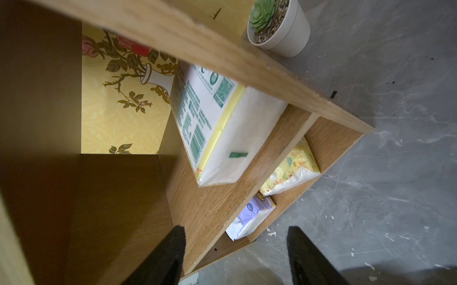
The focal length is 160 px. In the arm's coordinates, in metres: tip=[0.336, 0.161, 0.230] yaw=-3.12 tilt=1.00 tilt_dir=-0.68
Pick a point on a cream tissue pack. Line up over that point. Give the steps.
Cream tissue pack: at (226, 115)
Going straight down, the gripper lands at: (351, 191)
Gap right in the picture ≈ -0.010 m
Gap up in the picture ≈ 0.069 m
Picture right, in the arm's axes = (cos(yaw), sin(yaw)) = (cos(-3.12), sin(-3.12)) = (-1.000, -0.022)
Picture up, in the arm's axes = (-sin(yaw), cos(yaw)) = (0.022, -1.000)
Move = gap right * picture right + gap up * picture up = -0.010 * (-1.000, -0.022) + 0.069 * (0.022, -1.000) = (0.012, -0.069) m
Goal = tip + move = (0.336, 0.161) + (0.012, -0.069) = (0.348, 0.092) m
Length of the move = sqrt(0.012^2 + (-0.069)^2) = 0.070 m
Lined up before the move (within 0.02 m)? 0.070 >= 0.02, so no
